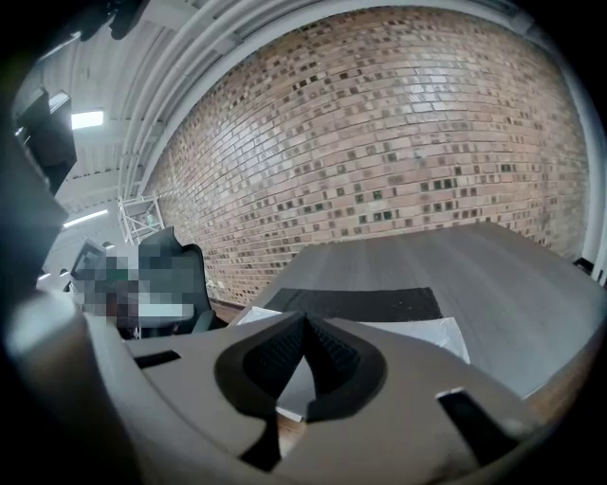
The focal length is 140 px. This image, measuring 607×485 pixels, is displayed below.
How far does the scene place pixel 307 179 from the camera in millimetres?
819

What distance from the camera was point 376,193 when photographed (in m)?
0.71

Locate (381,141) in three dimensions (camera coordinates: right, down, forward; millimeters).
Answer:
(407, -502, 607)

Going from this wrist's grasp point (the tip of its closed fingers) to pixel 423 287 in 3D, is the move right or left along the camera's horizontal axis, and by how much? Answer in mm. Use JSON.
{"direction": "right", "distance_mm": 340}

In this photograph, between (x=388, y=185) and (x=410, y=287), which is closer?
(x=410, y=287)

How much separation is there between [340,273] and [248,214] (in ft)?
2.80

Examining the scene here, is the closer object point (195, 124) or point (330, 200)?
point (330, 200)

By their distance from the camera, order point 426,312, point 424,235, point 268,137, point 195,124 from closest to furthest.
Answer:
point 426,312
point 424,235
point 268,137
point 195,124

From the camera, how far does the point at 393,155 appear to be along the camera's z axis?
24.06 inches

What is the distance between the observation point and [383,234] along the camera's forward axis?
2.489 ft

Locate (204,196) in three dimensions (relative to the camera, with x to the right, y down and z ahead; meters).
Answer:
(-0.975, -0.407, 1.214)

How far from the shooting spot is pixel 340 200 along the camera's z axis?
0.79 metres

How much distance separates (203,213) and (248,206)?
0.67 m

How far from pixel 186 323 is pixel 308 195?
3.609 ft

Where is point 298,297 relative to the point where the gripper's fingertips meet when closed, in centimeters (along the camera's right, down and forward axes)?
(-1.0, 14.5, 34.2)

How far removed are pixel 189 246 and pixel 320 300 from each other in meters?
0.78

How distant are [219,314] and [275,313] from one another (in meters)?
1.79

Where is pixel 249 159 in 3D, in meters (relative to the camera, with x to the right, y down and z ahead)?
(-0.383, -0.560, 0.912)

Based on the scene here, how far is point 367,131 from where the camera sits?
2.012 feet

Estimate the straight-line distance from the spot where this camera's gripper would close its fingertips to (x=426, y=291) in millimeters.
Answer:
398

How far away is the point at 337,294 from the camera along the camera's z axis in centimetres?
41.7

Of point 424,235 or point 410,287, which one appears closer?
point 410,287

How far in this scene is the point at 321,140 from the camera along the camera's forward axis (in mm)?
716

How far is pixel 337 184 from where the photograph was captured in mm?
768

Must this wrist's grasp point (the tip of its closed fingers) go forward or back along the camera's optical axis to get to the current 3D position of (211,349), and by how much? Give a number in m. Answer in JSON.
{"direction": "back", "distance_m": 0.066}

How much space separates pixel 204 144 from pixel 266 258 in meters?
1.21

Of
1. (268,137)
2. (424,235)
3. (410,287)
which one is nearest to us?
(410,287)
